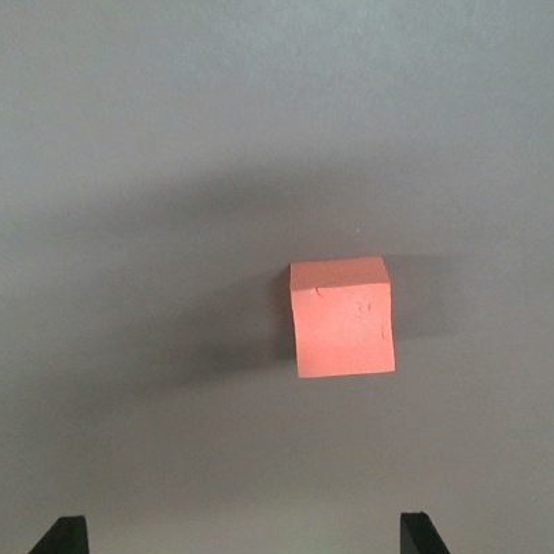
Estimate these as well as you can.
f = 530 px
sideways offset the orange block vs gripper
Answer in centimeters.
4.9 right
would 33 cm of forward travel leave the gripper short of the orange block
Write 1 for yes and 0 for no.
0
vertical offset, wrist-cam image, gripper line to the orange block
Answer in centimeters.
6.2 up
